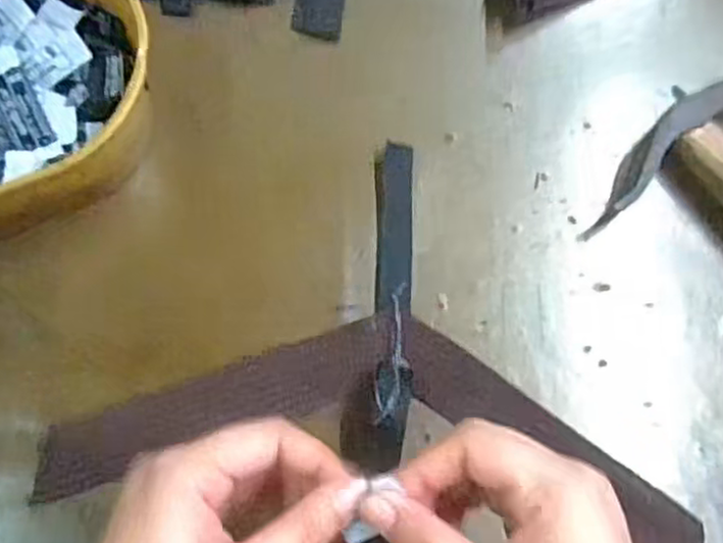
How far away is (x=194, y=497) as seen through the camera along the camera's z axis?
0.768 ft

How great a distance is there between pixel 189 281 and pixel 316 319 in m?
0.07

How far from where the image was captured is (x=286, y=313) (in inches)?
14.24

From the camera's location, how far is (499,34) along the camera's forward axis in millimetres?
424

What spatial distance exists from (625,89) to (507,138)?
7.3 cm

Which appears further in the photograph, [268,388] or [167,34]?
[167,34]

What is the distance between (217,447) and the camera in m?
0.24

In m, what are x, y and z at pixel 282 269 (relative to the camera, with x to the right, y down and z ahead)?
(-0.040, 0.000, 0.371)

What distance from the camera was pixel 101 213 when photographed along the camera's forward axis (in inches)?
14.66

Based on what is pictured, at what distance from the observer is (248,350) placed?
352mm

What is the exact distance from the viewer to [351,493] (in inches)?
9.95

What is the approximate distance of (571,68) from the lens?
42.1cm

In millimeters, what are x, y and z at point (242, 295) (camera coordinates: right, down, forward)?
(-60, 12, 364)

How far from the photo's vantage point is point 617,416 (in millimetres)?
363

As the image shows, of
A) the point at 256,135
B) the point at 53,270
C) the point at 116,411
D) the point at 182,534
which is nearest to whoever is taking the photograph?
the point at 182,534

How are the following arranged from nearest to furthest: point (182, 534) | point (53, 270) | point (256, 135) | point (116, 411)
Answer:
point (182, 534)
point (116, 411)
point (53, 270)
point (256, 135)

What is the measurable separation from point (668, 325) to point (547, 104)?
0.443 ft

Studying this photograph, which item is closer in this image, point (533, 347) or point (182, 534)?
point (182, 534)

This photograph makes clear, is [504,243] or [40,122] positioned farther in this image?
[504,243]

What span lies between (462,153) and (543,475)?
8.21 inches

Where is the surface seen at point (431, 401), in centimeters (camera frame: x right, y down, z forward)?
(3.4, 6.3, 35.0)

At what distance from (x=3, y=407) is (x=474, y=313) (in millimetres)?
233

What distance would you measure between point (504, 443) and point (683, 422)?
0.516 feet
